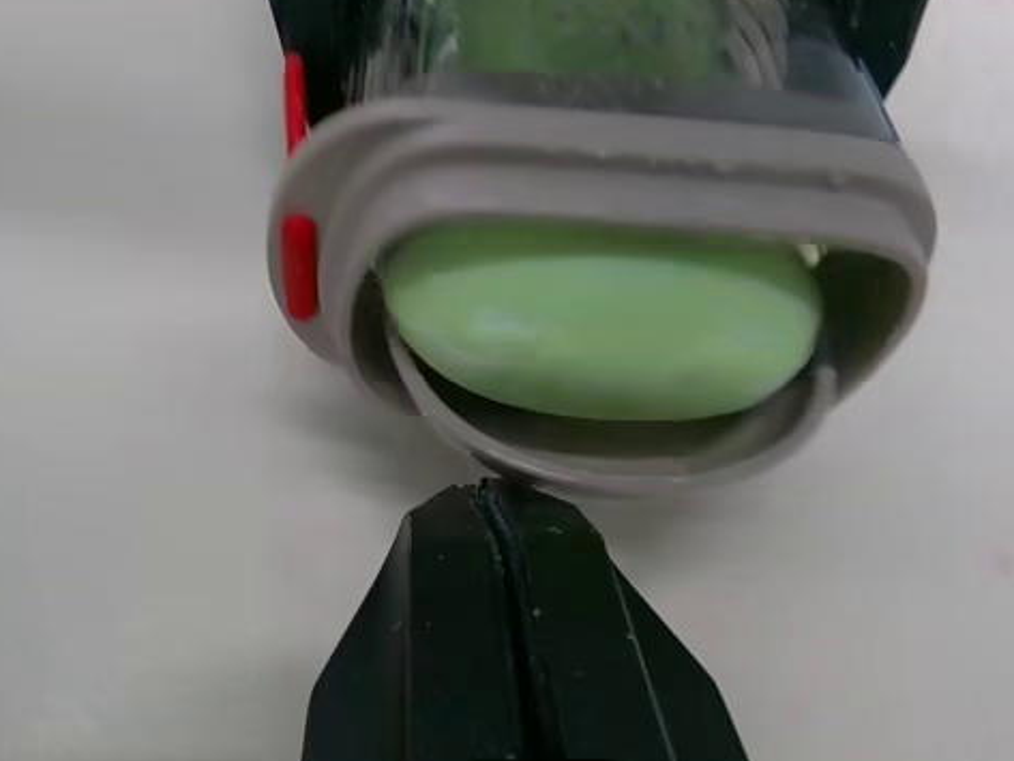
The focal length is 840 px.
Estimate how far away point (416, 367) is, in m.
0.093
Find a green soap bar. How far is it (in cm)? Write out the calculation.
Location: (554, 320)
Opposite edges: (389, 306), (812, 341)
Apparent span = sqrt((812 - 389)^2 + (341 - 306)^2) = 424 px
True span: about 4.5 cm
Depth = focal length * true span / apparent span = 840 * 4.5 / 424 = 8.9 cm
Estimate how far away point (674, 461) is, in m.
0.095
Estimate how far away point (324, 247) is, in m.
0.091
